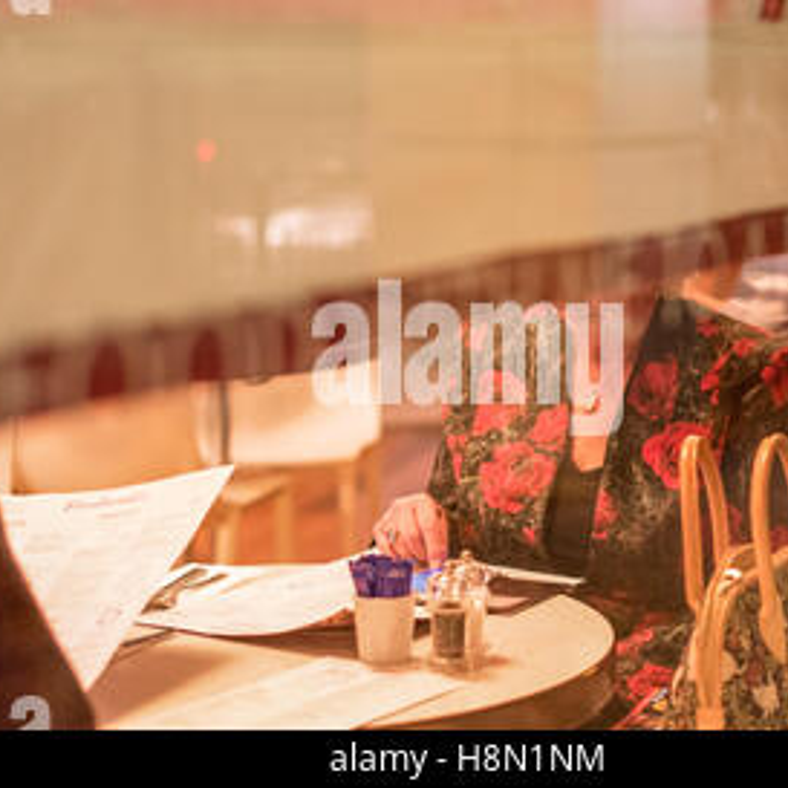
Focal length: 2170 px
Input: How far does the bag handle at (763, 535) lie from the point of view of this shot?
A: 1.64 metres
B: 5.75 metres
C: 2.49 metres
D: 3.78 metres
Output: A
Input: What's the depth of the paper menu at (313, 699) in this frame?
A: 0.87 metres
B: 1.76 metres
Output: B
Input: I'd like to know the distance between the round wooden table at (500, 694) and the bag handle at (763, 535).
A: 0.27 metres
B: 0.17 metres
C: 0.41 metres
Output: A
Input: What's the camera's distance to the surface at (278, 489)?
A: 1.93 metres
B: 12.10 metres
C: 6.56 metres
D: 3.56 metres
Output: A
